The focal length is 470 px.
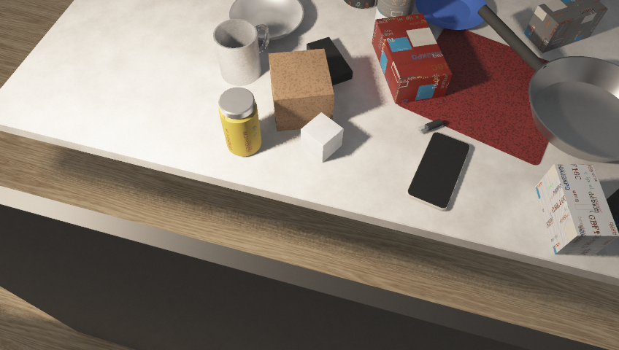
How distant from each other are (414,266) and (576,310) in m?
0.504

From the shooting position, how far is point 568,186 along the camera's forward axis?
2.364ft

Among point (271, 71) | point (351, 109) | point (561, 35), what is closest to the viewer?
point (271, 71)

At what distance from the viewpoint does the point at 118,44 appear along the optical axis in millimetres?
975

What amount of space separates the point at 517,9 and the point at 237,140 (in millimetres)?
708

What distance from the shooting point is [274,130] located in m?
0.860

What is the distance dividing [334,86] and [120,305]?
0.569m

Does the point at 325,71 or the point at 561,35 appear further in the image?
the point at 561,35

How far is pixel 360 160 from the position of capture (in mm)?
827

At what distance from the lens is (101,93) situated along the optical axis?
0.904m

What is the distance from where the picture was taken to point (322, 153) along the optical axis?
0.800 m

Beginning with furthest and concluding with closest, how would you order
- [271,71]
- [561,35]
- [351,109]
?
[561,35], [351,109], [271,71]

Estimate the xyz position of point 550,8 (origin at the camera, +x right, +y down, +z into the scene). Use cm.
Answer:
(47.8, -33.2, 93.4)

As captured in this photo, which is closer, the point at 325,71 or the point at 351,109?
the point at 325,71

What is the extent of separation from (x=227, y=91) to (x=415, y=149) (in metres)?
0.345

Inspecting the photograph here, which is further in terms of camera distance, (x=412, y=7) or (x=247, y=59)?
(x=412, y=7)

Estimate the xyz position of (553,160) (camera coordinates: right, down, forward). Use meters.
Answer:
(0.433, -0.027, 0.832)

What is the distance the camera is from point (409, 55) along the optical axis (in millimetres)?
877

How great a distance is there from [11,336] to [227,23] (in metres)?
1.181

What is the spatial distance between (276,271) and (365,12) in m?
0.736

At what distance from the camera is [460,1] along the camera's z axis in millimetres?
1048

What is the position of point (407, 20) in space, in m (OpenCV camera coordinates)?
(0.194, -0.307, 0.928)

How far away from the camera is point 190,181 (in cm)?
168.7
